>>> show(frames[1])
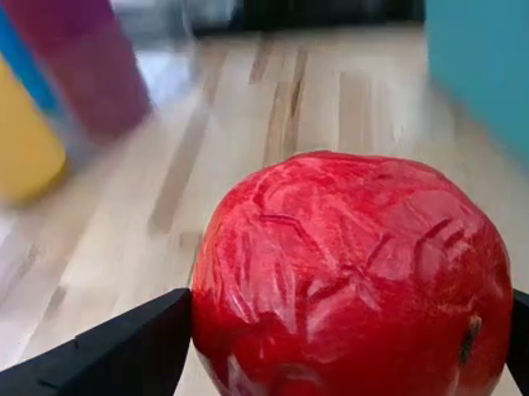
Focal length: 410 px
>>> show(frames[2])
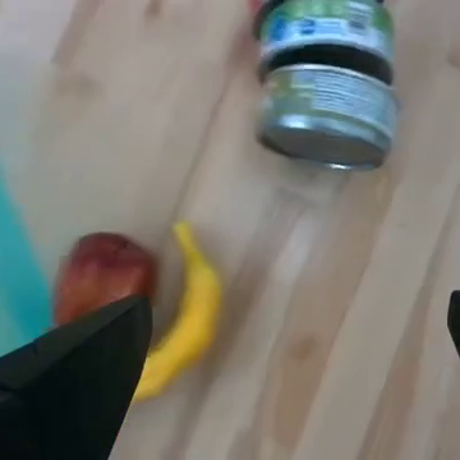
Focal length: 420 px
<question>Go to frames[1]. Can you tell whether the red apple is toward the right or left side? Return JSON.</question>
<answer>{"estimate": "right"}</answer>
